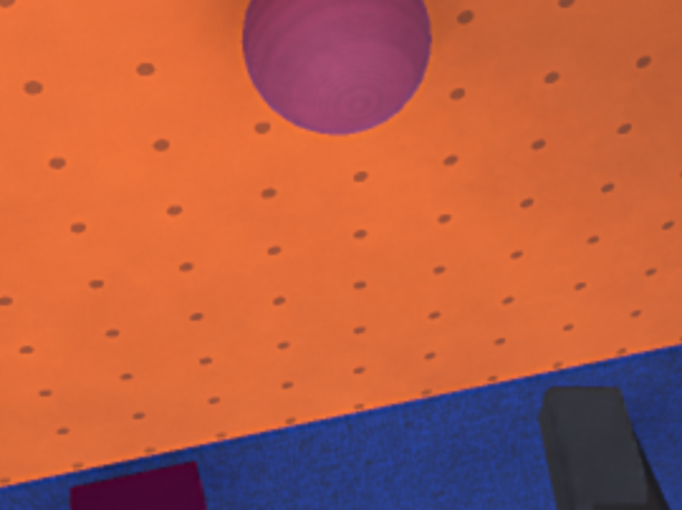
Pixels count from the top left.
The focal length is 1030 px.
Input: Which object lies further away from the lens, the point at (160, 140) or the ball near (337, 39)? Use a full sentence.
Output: Of the point at (160, 140) and the ball near (337, 39), the more remote from the camera is the point at (160, 140).
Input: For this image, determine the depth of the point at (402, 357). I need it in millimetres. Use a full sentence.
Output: Measured from the camera, the point at (402, 357) is 480 mm away.
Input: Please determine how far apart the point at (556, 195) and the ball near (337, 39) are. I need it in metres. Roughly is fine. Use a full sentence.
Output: The distance from the point at (556, 195) to the ball near (337, 39) is 0.18 m.
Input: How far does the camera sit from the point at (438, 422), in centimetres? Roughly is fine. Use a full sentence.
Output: The point at (438, 422) appears at a camera distance of 213 cm.
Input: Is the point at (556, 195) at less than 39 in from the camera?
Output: yes
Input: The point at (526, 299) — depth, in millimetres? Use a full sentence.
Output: Measured from the camera, the point at (526, 299) is 465 mm away.
